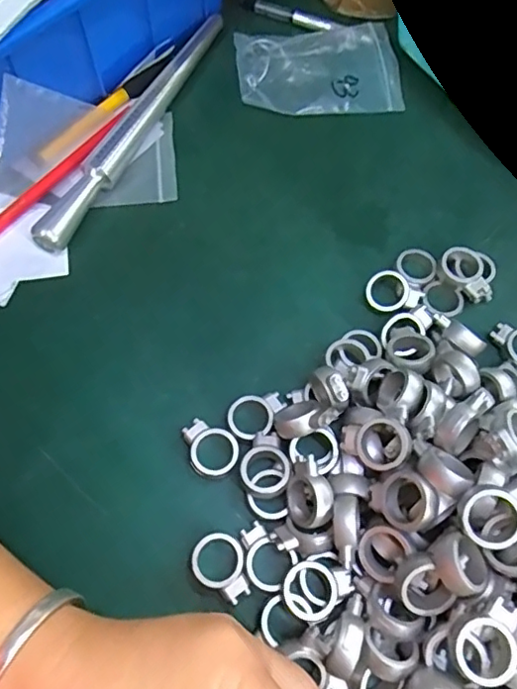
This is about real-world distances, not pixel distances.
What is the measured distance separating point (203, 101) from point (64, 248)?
6.25 inches

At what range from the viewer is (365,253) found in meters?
0.359

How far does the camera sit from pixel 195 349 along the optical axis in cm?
32.7

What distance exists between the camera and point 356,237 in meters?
0.364

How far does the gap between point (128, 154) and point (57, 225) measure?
0.074 metres

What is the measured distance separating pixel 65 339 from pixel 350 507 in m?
0.191

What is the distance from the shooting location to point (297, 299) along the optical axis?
0.346 metres

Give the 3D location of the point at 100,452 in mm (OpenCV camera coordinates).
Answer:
(-87, 60, 303)

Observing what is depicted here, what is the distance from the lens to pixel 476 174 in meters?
0.387

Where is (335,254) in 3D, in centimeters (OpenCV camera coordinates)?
(5.0, -5.8, 35.9)

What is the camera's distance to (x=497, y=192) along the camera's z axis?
1.255 feet

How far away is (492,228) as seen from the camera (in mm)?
372

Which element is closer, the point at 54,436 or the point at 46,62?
the point at 54,436

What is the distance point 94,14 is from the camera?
0.348m

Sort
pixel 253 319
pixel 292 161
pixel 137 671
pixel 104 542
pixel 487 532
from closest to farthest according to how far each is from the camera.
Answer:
pixel 137 671
pixel 487 532
pixel 104 542
pixel 253 319
pixel 292 161

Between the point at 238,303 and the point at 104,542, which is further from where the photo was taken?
the point at 238,303

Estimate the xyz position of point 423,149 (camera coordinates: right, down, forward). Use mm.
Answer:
(118, -139, 394)

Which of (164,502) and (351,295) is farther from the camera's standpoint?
(351,295)

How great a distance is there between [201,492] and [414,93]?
329 millimetres

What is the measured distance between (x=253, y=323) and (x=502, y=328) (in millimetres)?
150

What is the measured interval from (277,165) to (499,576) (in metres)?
0.287

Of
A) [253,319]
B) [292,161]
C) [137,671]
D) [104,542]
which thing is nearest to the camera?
[137,671]

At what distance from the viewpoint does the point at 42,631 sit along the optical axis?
191 mm
